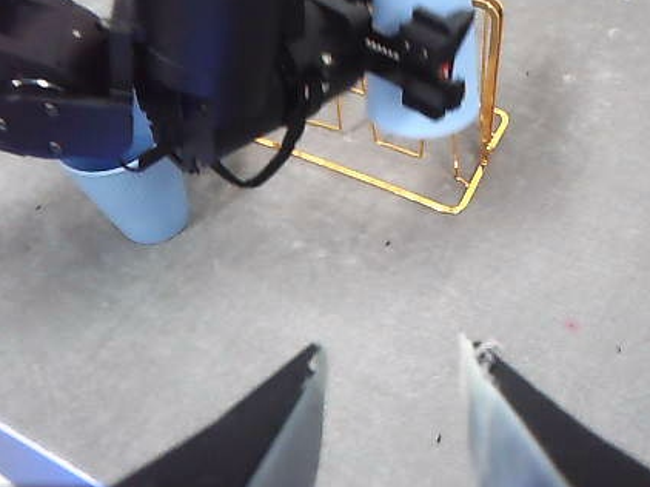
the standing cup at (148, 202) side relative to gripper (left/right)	Left
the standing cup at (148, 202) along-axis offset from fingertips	0.385 meters
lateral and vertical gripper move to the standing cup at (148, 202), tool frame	Left by 0.191 meters, then down by 0.099 meters
